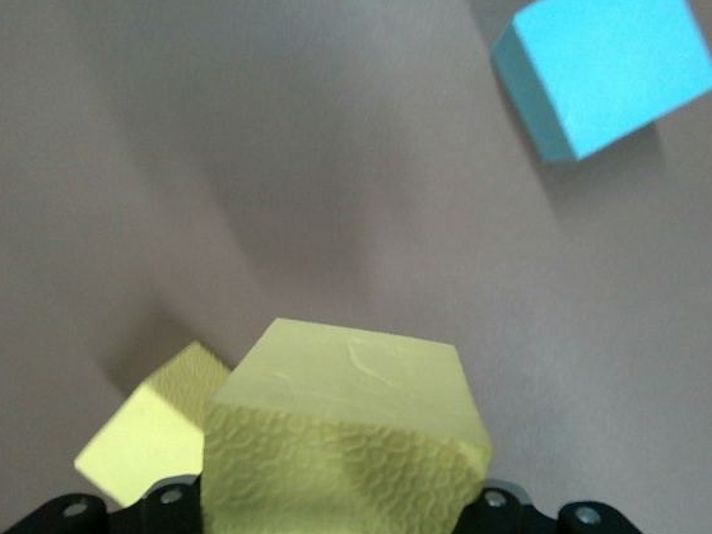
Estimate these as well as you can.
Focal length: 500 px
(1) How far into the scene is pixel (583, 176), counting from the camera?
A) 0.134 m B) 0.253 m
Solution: B
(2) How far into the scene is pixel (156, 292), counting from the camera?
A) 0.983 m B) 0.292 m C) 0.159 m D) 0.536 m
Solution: B
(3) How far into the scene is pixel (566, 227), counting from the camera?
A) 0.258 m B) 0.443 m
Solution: A
